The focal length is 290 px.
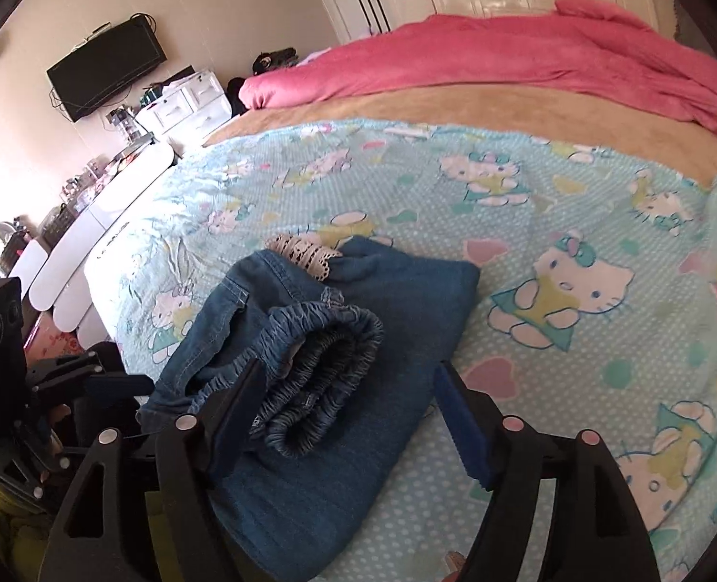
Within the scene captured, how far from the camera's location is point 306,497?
0.421 ft

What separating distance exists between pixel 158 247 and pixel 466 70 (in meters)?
0.744

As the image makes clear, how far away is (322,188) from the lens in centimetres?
35.8

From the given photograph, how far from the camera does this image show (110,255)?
538mm

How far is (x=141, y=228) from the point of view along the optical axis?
0.549 meters

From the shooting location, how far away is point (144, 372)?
263 mm

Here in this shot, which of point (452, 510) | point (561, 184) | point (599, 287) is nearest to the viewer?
point (452, 510)

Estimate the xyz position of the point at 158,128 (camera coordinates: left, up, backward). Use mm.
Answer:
(1150, 948, -1212)

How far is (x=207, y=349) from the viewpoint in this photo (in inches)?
6.88

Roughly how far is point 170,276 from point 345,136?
1.168 feet

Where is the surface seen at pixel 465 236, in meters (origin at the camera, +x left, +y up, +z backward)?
(-0.091, 0.047, -0.237)

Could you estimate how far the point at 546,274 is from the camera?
0.187 m

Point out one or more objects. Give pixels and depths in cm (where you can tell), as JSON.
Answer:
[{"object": "tan blanket band", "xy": [447, 105]}, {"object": "pale turquoise dotted cartoon-cat bedspread", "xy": [566, 205], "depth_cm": 22.0}, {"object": "gathered elastic waistband", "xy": [323, 358], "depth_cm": 14.8}, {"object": "dark wall-mounted screen", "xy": [107, 67]}, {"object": "rumpled pink fleece blanket", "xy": [518, 57]}]

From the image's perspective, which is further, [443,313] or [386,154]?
[386,154]

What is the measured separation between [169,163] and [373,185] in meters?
1.596

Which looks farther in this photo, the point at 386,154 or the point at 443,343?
the point at 386,154

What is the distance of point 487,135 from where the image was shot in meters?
0.321
